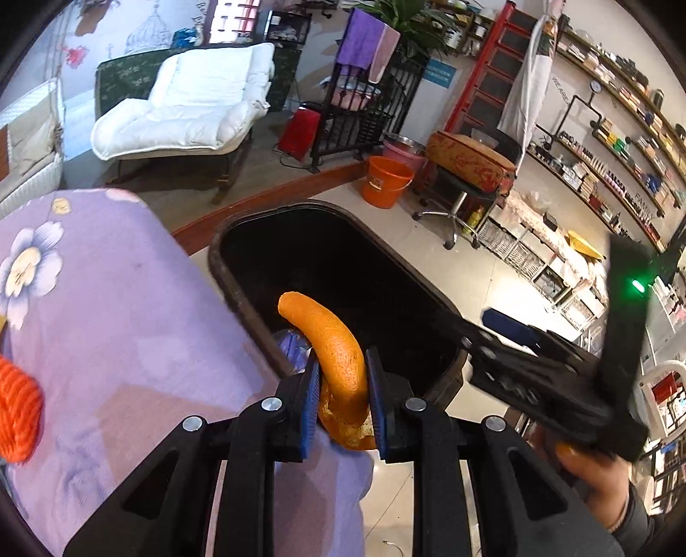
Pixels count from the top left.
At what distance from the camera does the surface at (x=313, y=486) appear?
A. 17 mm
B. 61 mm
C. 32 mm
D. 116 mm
D
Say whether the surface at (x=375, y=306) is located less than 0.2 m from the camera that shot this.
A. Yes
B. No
B
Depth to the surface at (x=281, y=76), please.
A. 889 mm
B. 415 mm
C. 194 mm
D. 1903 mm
D
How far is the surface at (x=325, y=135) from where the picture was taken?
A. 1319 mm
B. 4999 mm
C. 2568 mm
A
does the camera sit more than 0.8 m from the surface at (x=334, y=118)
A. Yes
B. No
A
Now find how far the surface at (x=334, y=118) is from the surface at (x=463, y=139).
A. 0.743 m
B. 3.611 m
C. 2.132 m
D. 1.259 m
A
